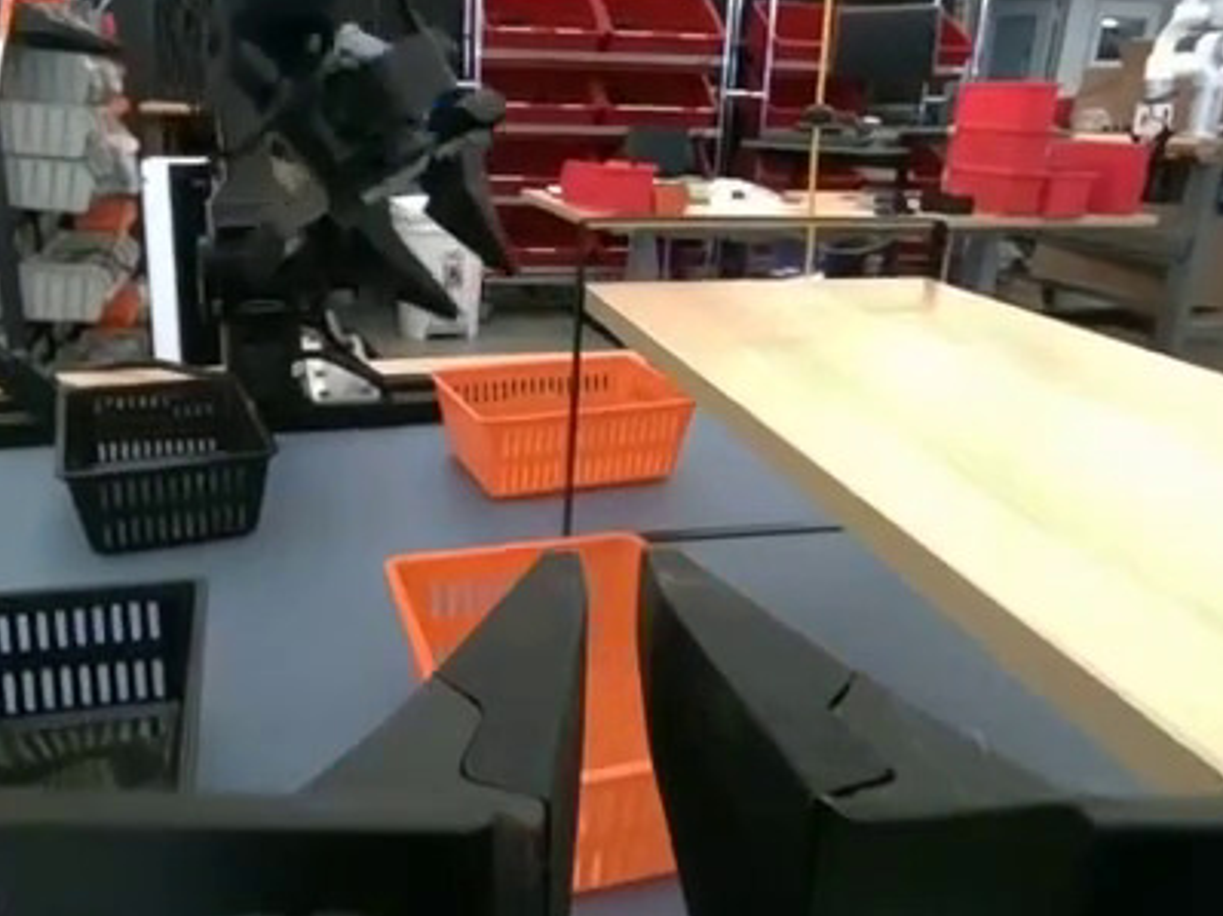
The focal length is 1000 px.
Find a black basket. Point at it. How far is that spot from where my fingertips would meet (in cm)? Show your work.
Where the fingertips would meet: at (606, 589), depth ≈ 10.9 cm
Black basket: at (170, 510), depth ≈ 49.5 cm
Ahead = object depth - fingertip depth = 49.5 - 10.9 = 38.6 cm
Right of the fingertips ≈ -18.0 cm
Down from the fingertips ≈ 2.6 cm
Distance = √(ahead² + right² + down²) = √(38.6² + (-18.0)² + 2.6²) = 42.7 cm
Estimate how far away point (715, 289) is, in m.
0.483
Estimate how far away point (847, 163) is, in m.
3.628
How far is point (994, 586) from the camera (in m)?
0.196
